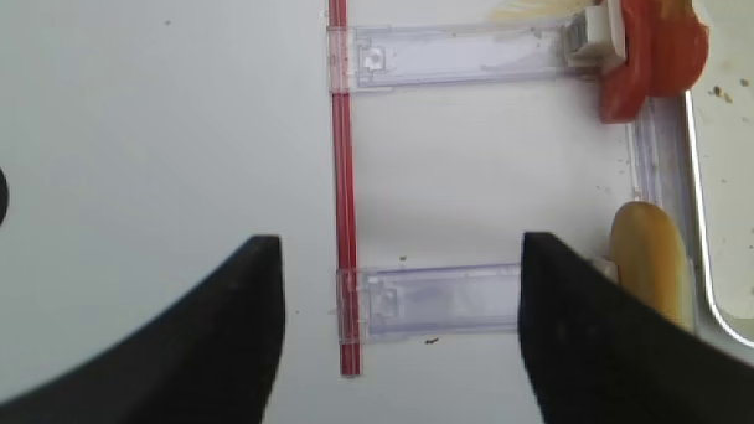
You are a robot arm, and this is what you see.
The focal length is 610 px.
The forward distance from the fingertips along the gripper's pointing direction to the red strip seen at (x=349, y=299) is 17.7 cm.
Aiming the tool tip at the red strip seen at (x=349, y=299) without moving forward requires 2.6 cm to the left and 13.5 cm down.
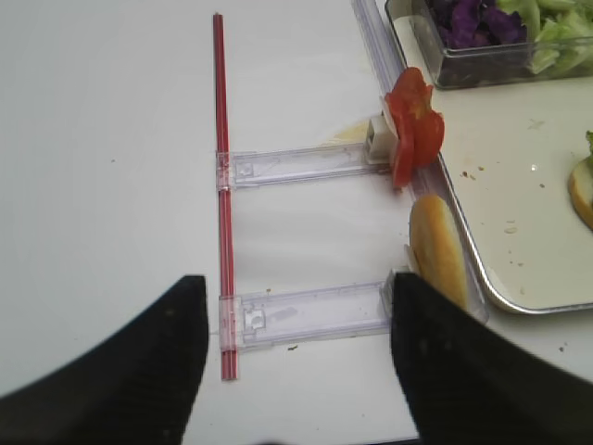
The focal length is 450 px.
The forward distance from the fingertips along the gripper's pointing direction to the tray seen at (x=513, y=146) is 29.4 cm.
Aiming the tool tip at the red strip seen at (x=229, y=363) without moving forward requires 4.7 cm to the left and 14.9 cm down.
